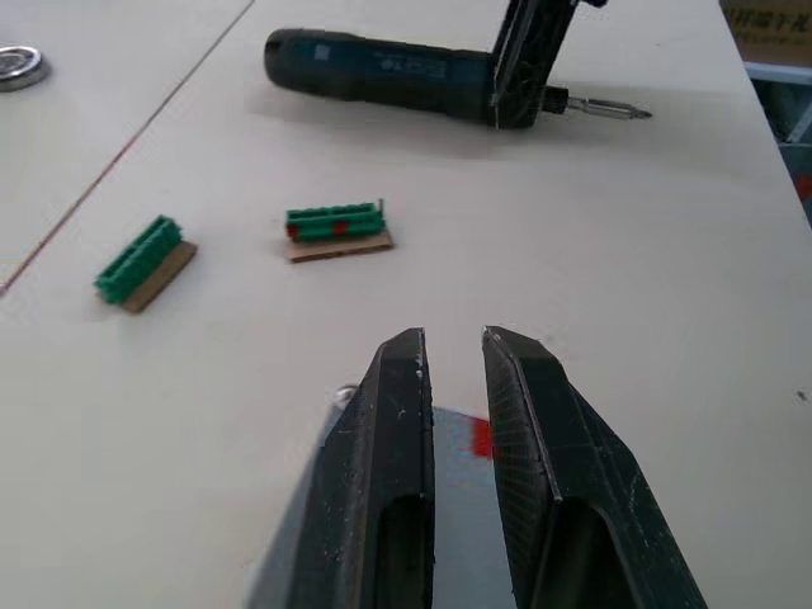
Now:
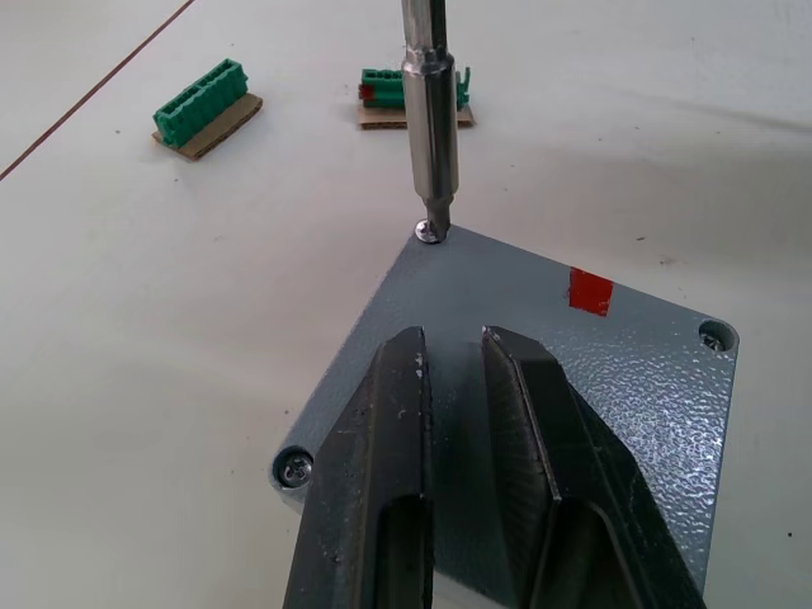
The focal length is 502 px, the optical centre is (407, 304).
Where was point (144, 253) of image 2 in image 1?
[95, 414]
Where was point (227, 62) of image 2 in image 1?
[161, 218]
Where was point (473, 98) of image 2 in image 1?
[390, 222]
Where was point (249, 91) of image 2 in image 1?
[184, 239]
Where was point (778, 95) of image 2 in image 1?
[649, 190]
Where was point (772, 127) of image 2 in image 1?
[647, 220]
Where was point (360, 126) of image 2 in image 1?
[291, 260]
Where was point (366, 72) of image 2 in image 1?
[290, 214]
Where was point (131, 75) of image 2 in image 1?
[70, 232]
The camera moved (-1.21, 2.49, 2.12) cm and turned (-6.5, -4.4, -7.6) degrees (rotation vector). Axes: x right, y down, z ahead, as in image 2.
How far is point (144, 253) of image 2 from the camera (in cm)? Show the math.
Same point in image 1: (95, 414)
Lens distortion: small
Corrected for the turn = (95, 414) rotated by (6.5, 4.4, 7.6) degrees = (142, 315)
Parallax in y = 315 - 253 = 62 px
Pixels from centre = 315 - 304 = 11 px
Depth = (focal length × move down - pixels from centre × move ahead) / parallax = (502 × 2.49 - 11 × 2.12) / 62 = (1249.98 - 23.32) / 62 = 1226.66 / 62 = 19.8 cm
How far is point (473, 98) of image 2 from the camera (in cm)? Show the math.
Same point in image 1: (390, 222)
Lens distortion: small
Corrected for the turn = (390, 222) rotated by (6.5, 4.4, 7.6) degrees = (444, 163)
Parallax in y = 163 - 98 = 65 px
Pixels from centre = 163 - 304 = -141 px
Depth = (focal length × move down - pixels from centre × move ahead) / parallax = (502 × 2.49 - (-141) × 2.12) / 65 = (1249.98 - (-298.92)) / 65 = 1548.9 / 65 = 23.8 cm
